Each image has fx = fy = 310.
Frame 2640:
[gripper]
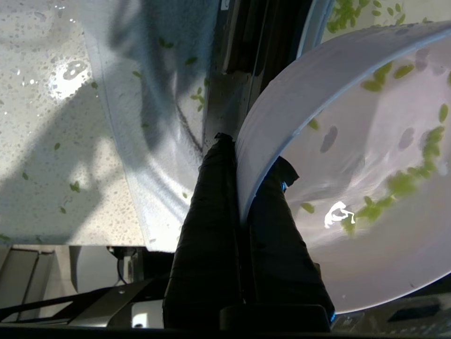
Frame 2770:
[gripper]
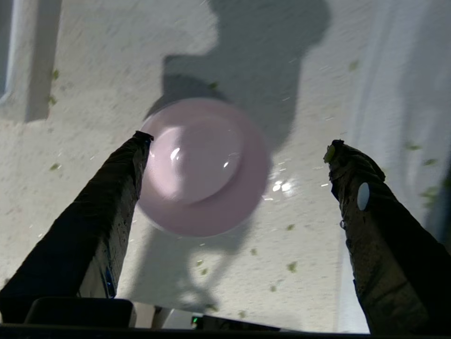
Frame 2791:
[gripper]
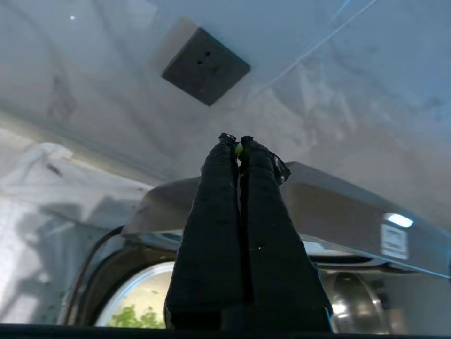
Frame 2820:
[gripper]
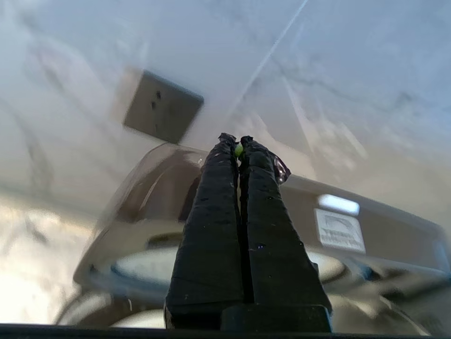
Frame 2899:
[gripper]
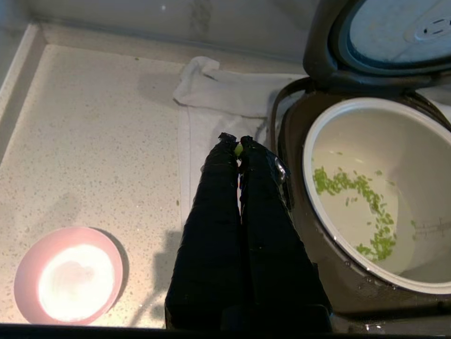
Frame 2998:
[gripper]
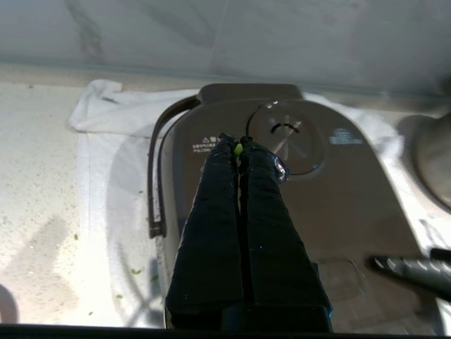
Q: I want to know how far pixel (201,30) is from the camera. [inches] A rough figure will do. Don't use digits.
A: twenty-one inches
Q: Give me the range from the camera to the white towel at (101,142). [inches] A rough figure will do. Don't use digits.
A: twenty inches
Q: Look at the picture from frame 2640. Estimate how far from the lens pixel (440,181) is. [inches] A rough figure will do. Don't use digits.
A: six inches
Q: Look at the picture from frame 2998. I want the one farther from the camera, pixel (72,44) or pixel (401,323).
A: pixel (72,44)
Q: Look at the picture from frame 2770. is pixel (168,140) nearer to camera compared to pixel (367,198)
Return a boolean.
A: false
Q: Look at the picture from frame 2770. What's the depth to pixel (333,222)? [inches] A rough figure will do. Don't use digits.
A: thirteen inches
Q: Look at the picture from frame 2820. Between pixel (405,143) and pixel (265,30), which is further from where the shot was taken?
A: pixel (405,143)
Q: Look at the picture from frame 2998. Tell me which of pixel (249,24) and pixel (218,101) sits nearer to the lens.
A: pixel (218,101)
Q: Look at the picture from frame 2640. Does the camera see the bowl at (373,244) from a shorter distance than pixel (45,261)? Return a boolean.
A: true
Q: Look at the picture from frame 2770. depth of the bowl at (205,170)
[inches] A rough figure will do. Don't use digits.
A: twelve inches
